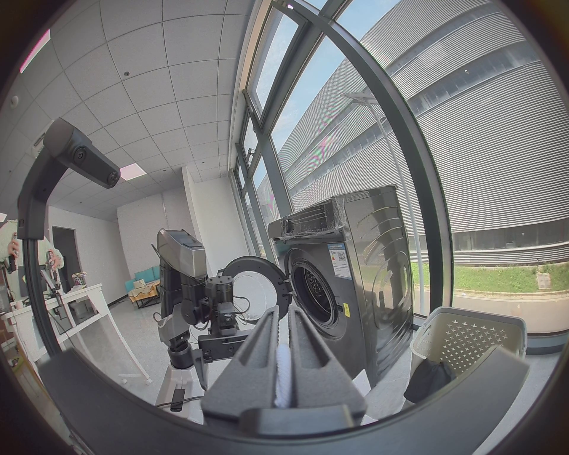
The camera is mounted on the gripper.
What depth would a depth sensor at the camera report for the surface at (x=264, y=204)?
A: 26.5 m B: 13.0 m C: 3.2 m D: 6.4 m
C
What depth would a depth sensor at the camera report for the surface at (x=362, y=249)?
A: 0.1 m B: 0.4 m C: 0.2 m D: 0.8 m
B
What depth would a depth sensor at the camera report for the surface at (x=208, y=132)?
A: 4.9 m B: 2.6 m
B
